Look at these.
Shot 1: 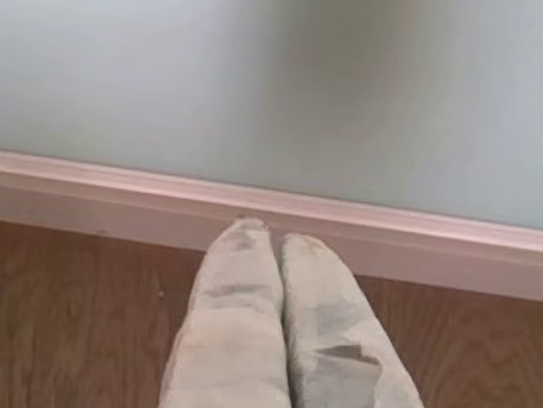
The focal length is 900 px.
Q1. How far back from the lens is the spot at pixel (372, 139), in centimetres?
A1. 66.1

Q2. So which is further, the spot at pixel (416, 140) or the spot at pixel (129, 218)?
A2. spot at pixel (129, 218)

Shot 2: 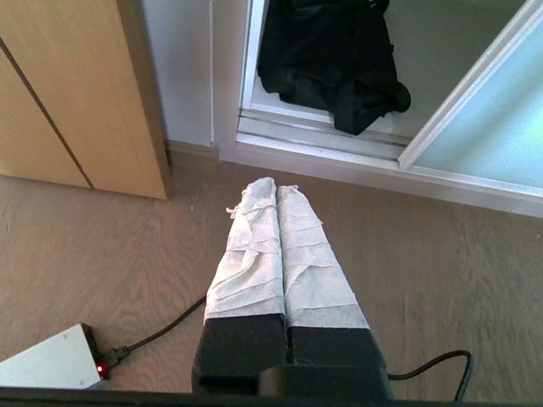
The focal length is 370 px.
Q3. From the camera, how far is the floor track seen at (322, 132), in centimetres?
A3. 79.0

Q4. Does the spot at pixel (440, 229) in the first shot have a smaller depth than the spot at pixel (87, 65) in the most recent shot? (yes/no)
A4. no

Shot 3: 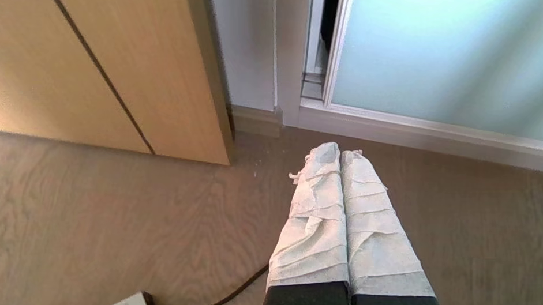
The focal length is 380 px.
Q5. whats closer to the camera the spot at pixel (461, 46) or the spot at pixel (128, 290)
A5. spot at pixel (461, 46)

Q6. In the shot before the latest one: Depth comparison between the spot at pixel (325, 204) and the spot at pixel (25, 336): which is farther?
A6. spot at pixel (325, 204)

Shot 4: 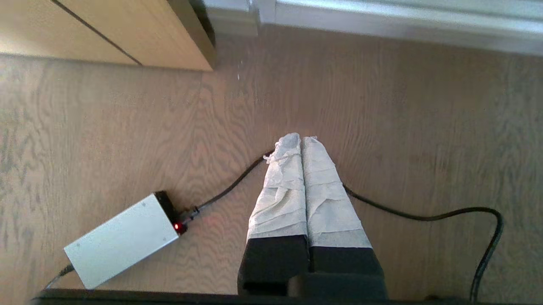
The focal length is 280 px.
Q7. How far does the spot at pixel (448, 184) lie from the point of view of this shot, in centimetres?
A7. 58.5

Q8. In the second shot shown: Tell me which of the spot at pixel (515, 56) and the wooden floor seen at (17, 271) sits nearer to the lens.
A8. spot at pixel (515, 56)

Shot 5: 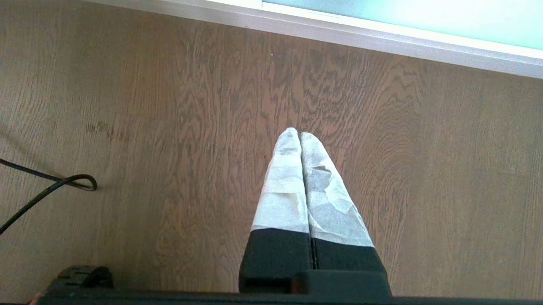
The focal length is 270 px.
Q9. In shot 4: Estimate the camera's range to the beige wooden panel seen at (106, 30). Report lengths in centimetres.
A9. 40.9

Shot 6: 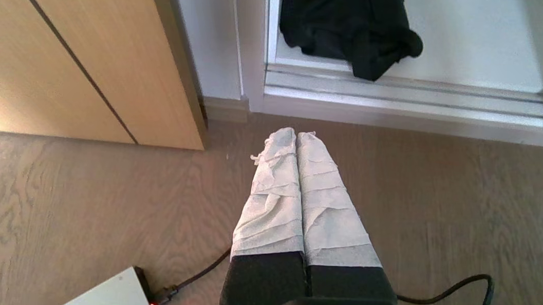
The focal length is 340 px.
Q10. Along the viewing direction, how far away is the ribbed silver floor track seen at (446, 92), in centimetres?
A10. 77.0

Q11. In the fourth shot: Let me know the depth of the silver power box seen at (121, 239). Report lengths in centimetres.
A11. 52.7

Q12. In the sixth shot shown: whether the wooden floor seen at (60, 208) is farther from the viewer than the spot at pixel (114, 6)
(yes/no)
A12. yes

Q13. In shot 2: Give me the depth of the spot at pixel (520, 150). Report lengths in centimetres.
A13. 69.4

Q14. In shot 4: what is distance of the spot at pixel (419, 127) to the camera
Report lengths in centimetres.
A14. 58.9

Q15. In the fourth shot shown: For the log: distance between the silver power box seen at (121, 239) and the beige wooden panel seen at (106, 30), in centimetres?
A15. 37.5

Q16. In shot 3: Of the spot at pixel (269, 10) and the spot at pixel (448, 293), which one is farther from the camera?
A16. spot at pixel (448, 293)

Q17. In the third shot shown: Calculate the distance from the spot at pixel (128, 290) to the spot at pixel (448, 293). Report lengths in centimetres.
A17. 57.2

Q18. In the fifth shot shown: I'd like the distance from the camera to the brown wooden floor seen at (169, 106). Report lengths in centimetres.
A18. 56.5

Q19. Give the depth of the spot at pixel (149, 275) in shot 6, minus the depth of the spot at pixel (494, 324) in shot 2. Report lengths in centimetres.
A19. -10.0

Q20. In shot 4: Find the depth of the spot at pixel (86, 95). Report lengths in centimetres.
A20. 58.4

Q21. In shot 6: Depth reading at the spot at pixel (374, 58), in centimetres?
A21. 71.8

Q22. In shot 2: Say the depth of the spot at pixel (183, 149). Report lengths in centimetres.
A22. 74.0

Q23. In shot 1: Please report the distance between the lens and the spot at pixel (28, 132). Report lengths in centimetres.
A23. 68.8

